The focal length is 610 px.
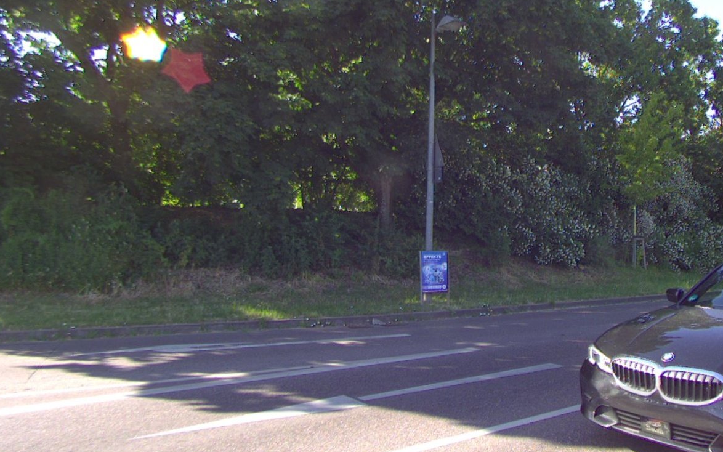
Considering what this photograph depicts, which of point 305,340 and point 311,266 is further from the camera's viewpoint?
point 311,266

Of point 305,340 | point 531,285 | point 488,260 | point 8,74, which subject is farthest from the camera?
point 488,260

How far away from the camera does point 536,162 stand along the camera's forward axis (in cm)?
2321

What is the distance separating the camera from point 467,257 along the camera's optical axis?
1821cm

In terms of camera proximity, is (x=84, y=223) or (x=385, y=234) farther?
(x=385, y=234)

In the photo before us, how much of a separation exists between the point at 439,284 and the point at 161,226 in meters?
6.93

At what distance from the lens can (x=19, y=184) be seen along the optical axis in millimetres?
15032

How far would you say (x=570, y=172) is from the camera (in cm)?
2342

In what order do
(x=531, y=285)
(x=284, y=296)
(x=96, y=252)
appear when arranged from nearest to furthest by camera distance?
(x=96, y=252) < (x=284, y=296) < (x=531, y=285)

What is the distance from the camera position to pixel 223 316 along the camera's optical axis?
36.4 ft

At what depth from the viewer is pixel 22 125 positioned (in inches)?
636

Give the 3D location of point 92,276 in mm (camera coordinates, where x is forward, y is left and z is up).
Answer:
(12708, 5188, -970)

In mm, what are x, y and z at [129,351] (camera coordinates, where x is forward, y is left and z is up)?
(8641, 3062, -1631)

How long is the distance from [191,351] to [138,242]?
5.56 meters

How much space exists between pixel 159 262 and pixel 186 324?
12.3 feet

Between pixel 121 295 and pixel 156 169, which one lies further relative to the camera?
pixel 156 169

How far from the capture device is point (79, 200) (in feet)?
49.0

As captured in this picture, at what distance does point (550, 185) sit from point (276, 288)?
36.0 ft

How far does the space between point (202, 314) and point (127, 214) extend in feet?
13.7

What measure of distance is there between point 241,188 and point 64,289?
383cm

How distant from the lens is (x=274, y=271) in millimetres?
14656

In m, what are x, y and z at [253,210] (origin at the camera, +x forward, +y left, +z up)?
(13.69, 2.29, 0.32)

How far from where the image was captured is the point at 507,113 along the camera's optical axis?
1453 cm
